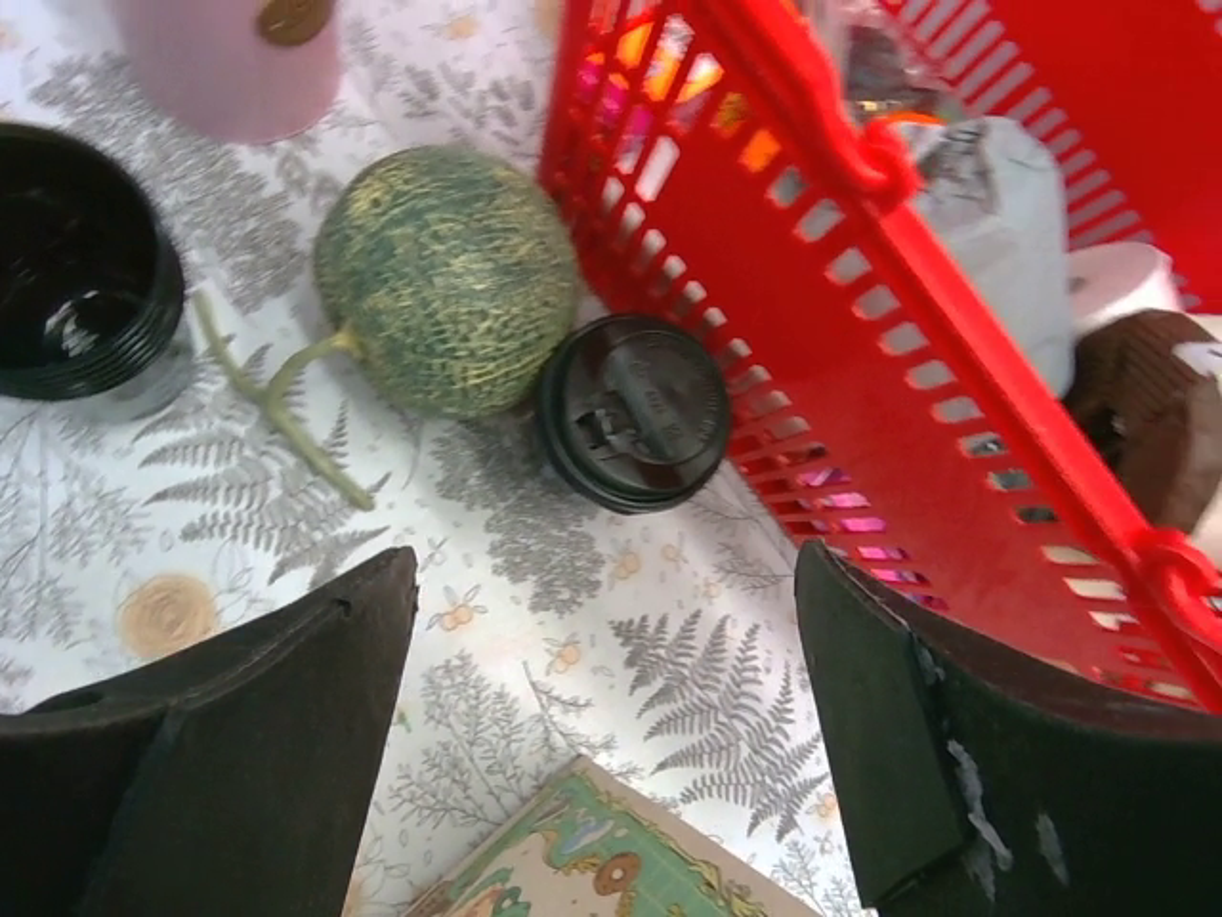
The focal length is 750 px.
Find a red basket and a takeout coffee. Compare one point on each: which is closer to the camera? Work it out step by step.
Red basket: pixel (802, 285), depth ~ 27.5 cm
Takeout coffee: pixel (632, 411), depth ~ 32.4 cm
Depths: 27.5 < 32.4
Closer to the camera: red basket
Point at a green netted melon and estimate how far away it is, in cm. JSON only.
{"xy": [447, 281], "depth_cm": 29.2}
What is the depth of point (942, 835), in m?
0.084
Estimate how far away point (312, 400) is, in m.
0.380
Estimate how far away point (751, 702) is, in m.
0.426
